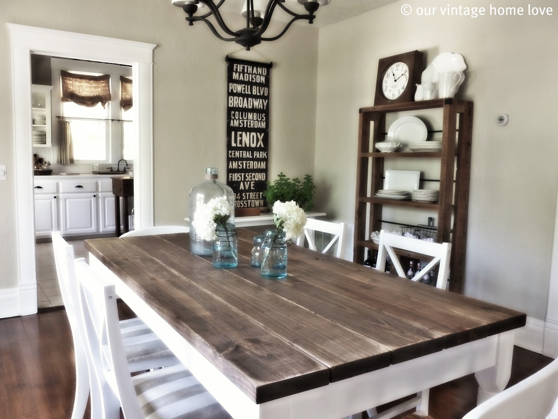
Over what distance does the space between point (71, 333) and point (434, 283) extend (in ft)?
8.25

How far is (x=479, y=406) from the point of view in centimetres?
66

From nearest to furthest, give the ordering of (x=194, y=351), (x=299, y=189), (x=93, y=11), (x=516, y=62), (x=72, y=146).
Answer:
(x=194, y=351), (x=516, y=62), (x=93, y=11), (x=299, y=189), (x=72, y=146)

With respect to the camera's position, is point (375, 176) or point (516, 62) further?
point (375, 176)

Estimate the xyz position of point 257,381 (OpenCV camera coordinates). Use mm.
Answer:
(-42, 341, 937)

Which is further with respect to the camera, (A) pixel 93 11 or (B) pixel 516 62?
(A) pixel 93 11

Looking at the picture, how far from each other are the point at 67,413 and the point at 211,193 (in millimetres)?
1182

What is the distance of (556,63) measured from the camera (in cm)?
276

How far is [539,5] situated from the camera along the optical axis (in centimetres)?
285

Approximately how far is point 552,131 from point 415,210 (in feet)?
3.70

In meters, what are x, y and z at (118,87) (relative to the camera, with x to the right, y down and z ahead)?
(-2.46, -1.86, 7.23)

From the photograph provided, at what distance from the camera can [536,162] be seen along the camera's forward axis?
2.87m

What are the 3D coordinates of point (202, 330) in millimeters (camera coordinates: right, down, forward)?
(-196, 308, 1204)

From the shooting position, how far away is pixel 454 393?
239 cm

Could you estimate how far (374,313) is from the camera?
136cm

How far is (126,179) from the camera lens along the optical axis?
562cm

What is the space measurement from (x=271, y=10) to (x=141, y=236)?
136cm

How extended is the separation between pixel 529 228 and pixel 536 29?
1209mm

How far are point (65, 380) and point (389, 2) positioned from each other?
3.49 m

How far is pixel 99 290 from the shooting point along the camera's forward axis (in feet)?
3.94

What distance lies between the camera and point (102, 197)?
249 inches

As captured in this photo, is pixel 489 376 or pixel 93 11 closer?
pixel 489 376

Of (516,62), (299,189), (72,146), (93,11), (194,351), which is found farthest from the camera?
(72,146)
